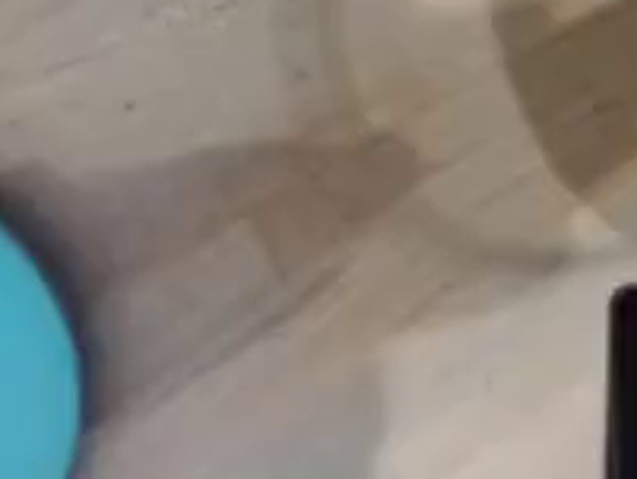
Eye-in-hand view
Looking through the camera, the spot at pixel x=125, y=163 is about 24 centimetres away.
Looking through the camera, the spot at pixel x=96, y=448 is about 26 centimetres away.
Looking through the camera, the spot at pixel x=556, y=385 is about 30 centimetres away.
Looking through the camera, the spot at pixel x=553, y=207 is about 28 centimetres away.
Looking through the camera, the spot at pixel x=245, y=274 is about 26 centimetres away.
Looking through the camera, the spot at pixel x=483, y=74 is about 26 centimetres away.
